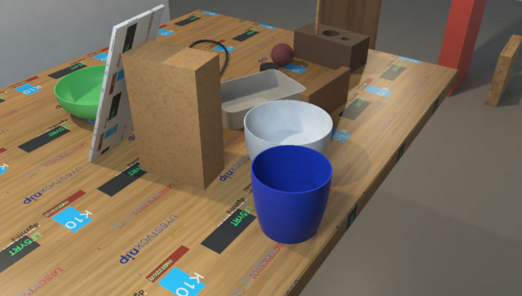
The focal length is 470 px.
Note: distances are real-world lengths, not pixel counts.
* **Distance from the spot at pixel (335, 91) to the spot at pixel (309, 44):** 7.9 in
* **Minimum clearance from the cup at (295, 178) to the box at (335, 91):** 6.1 in
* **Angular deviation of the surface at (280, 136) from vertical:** 90°
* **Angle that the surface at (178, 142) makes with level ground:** 90°
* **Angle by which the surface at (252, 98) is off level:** 0°
